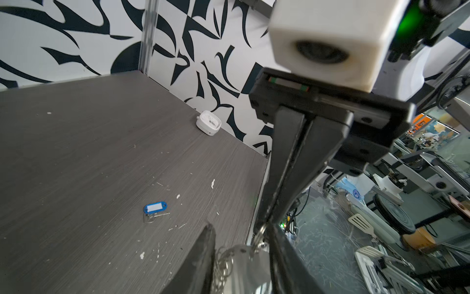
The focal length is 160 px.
Measured from the fingertips, the blue oblong plastic key tag is 14.2in away.
